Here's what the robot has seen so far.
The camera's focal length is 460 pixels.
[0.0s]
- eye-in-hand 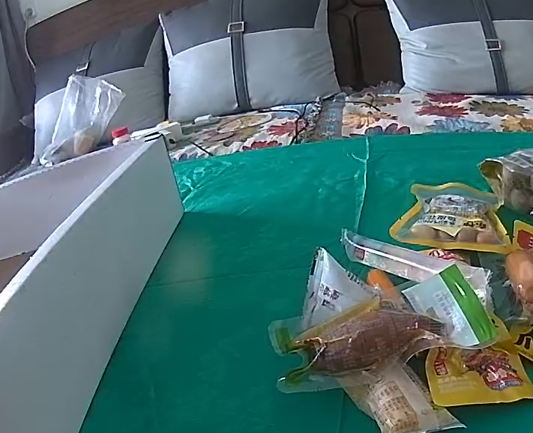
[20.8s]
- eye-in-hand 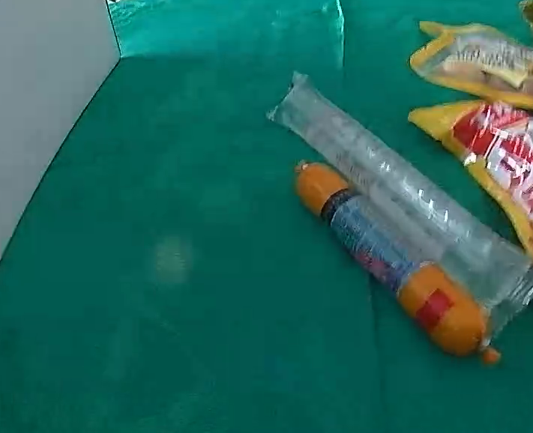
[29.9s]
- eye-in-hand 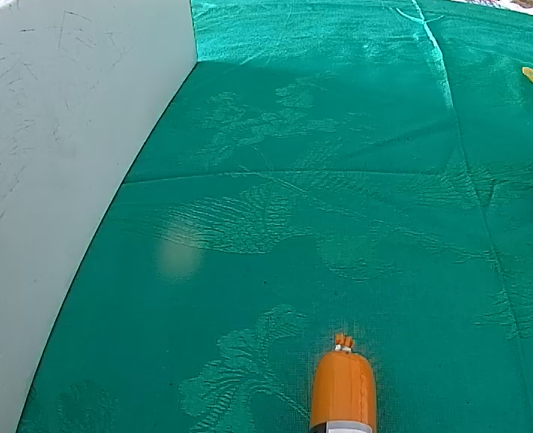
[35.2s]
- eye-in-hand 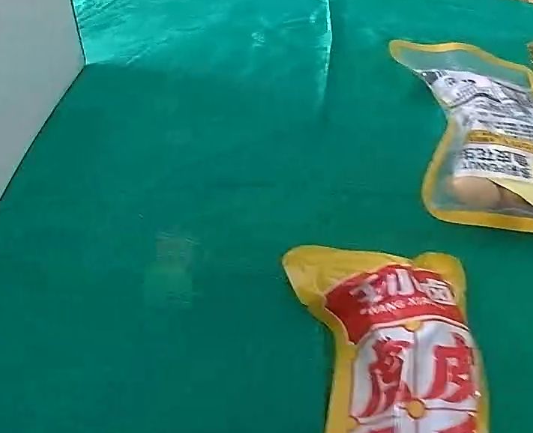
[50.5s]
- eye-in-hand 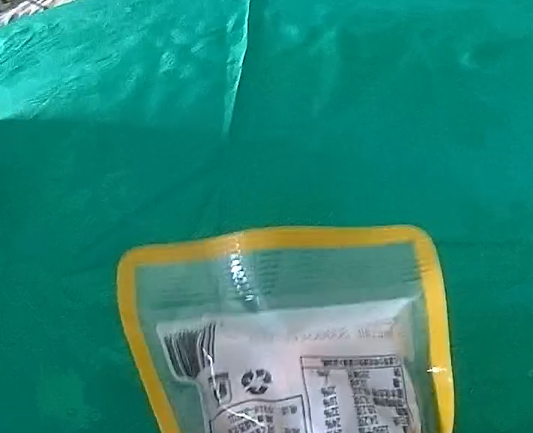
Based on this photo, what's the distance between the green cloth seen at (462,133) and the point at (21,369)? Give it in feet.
Approximately 0.7 feet
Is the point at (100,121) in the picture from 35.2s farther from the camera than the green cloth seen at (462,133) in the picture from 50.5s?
Yes
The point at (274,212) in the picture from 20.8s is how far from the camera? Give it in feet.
Approximately 0.6 feet
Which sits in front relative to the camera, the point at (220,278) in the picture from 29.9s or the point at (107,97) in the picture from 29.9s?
The point at (220,278) in the picture from 29.9s
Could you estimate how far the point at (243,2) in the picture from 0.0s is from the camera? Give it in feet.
Approximately 4.7 feet
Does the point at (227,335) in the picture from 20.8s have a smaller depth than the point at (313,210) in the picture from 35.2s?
Yes
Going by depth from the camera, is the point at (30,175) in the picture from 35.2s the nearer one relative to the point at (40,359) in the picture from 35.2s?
No
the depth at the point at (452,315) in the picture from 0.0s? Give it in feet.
Approximately 0.8 feet
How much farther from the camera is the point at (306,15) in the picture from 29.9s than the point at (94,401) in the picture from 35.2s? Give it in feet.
0.9 feet
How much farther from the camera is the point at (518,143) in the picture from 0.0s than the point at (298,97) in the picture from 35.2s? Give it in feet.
1.1 feet
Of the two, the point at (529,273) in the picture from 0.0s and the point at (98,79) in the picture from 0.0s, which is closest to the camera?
The point at (529,273) in the picture from 0.0s
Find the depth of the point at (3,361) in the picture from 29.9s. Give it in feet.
Approximately 0.4 feet
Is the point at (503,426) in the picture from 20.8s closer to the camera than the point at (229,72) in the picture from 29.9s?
Yes
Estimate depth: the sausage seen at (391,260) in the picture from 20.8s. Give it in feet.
Approximately 0.5 feet
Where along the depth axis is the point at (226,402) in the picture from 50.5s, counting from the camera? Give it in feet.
Approximately 0.4 feet
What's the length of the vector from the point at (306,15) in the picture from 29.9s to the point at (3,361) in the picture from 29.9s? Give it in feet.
Approximately 1.3 feet
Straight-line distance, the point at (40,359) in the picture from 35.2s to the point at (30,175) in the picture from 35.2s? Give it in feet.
Approximately 0.4 feet
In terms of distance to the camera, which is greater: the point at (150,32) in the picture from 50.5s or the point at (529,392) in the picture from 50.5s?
The point at (150,32) in the picture from 50.5s
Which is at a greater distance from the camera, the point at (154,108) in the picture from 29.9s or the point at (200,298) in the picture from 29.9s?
The point at (154,108) in the picture from 29.9s
